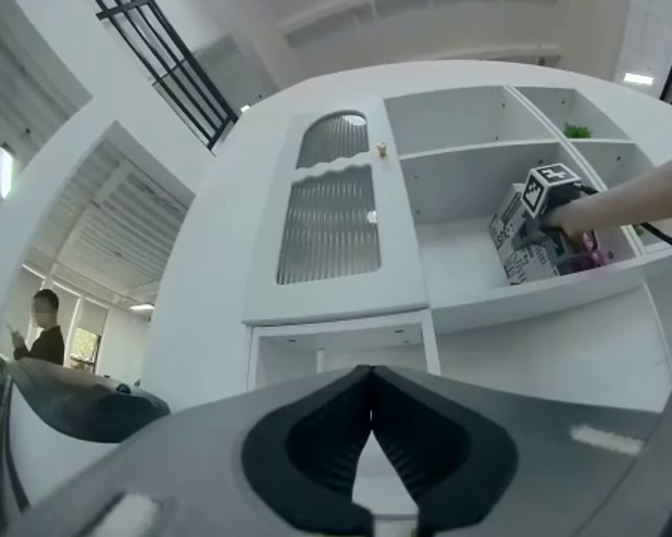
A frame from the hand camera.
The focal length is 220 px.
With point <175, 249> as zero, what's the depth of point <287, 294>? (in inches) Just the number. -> -36.1
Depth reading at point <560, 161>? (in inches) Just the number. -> 12.9
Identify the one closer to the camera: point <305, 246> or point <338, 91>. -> point <305, 246>
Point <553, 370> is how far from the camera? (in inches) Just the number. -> 13.9
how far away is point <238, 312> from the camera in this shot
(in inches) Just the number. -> 31.7
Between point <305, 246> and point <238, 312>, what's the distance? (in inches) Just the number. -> 21.7
